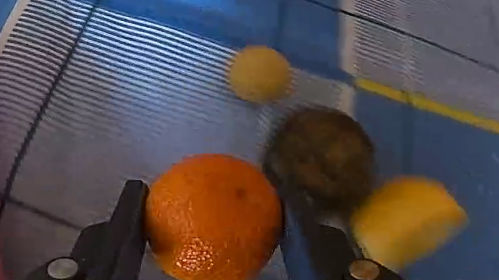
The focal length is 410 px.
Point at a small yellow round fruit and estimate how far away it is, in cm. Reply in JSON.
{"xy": [258, 74], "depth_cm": 17.3}
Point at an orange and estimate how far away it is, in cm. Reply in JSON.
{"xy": [214, 219], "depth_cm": 9.0}
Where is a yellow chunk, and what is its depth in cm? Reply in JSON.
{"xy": [405, 226], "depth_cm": 14.2}
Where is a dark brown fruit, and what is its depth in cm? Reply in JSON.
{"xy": [319, 160], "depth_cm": 15.0}
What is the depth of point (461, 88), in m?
0.215
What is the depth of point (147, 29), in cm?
19.6
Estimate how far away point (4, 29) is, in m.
0.182
